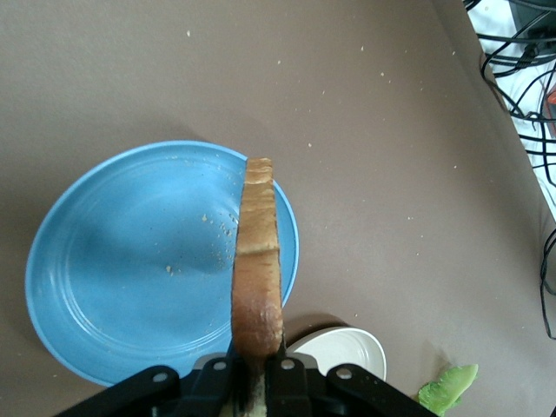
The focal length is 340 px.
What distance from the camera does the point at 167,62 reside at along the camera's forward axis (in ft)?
0.774

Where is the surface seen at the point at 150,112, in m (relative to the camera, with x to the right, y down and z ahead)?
(-0.093, -0.071, 0.239)

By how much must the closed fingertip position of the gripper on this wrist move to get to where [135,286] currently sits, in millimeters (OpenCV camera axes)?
(-101, -6, 91)

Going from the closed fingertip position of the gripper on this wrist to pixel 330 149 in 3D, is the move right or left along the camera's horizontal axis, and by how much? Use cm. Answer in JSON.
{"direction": "right", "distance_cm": 5.8}

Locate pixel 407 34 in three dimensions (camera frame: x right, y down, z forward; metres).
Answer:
(0.127, -0.180, 0.337)

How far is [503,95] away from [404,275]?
272mm

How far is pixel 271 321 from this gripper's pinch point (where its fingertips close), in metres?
0.060

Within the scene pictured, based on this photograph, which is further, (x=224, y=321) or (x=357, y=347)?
(x=357, y=347)

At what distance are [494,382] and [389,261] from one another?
49.3 cm

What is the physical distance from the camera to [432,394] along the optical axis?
54.0cm

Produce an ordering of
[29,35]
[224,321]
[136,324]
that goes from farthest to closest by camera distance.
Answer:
[224,321]
[136,324]
[29,35]

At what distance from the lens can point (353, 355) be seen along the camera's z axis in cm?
41.1

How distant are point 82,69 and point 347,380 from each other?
0.232 m

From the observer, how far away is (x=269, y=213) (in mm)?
143

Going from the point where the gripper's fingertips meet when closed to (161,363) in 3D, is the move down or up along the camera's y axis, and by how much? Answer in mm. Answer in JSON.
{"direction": "down", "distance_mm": 62}

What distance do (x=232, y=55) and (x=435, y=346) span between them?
0.506 m

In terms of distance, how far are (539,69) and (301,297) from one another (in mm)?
464

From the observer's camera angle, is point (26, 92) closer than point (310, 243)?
Yes

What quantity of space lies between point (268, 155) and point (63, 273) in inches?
6.96

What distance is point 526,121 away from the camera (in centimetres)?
49.0

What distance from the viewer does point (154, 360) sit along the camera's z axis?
10.81 inches

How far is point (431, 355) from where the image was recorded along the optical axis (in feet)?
1.716

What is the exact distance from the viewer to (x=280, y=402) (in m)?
0.090

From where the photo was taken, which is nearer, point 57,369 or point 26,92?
point 26,92

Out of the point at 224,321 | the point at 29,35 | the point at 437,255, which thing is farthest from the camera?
the point at 437,255

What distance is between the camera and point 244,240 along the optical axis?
130 mm

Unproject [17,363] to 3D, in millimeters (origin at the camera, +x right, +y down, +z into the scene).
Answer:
(-186, 107, 236)
